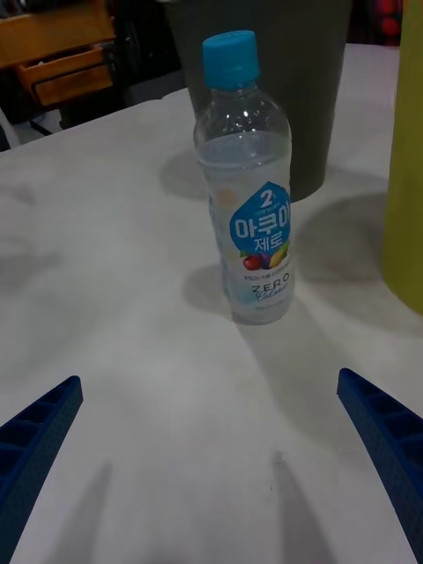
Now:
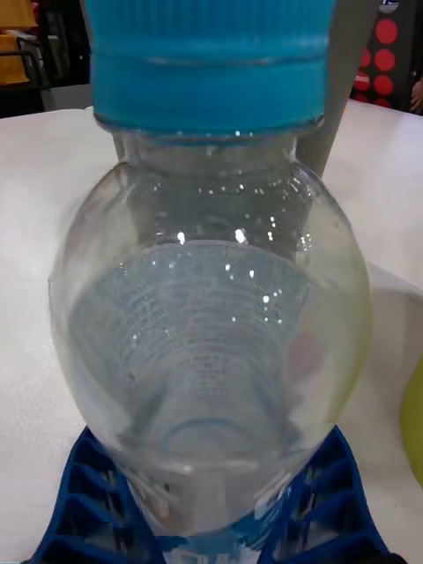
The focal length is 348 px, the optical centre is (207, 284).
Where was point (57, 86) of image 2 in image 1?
[134, 84]
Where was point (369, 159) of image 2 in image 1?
hidden
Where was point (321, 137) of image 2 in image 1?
[321, 84]
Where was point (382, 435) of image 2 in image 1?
[372, 265]
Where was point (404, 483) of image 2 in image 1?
[380, 284]
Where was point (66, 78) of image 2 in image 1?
[140, 76]
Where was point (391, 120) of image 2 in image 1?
out of view
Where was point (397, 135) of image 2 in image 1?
out of view
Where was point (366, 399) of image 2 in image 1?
[365, 250]
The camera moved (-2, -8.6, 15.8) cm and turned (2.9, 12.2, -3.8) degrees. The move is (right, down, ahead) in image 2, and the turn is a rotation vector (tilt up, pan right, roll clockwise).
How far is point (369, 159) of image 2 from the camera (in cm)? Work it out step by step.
Match in image 1: hidden, so can't triangulate
Estimated depth ≈ 55.7 cm
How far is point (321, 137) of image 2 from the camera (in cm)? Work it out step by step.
Match in image 1: (321, 84)
Lens distortion: small
Without the rotation = (321, 84) rotated by (-2.9, -12.2, 3.8) degrees = (253, 121)
Disparity in x = 253 - 321 = -68 px
Pixels from centre = 253 - 207 = 46 px
Depth = (focal length × move right - pixels from centre × move ahead) / disparity = (348 × (-2) - 46 × 15.8) / (-68) = (-696 - 726.8) / (-68) = -1422.8 / (-68) = 20.9 cm
